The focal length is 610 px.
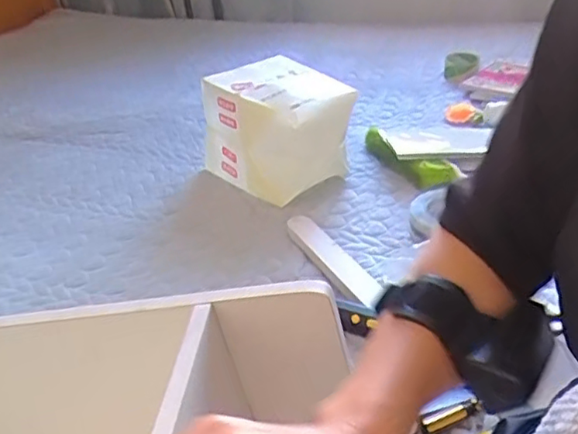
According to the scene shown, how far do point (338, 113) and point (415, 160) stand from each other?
0.167 meters

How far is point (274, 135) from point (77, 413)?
55.7 cm

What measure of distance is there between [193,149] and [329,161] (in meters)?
0.353

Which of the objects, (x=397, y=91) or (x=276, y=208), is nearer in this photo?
(x=276, y=208)

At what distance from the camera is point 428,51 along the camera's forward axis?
5.022ft

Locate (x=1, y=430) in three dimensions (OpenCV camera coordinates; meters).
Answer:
(-0.229, 0.171, 0.486)

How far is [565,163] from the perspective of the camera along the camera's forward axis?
1.078 ft

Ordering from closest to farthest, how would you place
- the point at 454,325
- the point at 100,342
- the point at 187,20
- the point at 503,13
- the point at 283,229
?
the point at 454,325 < the point at 100,342 < the point at 283,229 < the point at 503,13 < the point at 187,20

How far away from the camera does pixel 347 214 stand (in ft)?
3.231

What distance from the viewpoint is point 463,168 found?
1.070 metres

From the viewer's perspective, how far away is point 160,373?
446 mm

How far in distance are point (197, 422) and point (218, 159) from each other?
2.878 ft

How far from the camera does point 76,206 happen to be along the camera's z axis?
1047mm

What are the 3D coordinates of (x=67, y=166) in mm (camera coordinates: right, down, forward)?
(-418, -95, 1144)

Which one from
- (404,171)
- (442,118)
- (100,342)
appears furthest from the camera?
(442,118)

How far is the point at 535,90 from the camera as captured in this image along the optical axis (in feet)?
1.021

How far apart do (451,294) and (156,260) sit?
2.049 feet

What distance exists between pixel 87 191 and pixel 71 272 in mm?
251

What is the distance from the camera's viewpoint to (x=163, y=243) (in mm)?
950

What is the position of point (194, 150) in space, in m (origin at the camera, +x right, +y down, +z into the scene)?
(-0.191, -0.134, 1.234)

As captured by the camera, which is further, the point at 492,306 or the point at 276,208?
the point at 276,208

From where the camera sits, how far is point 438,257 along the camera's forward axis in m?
0.376
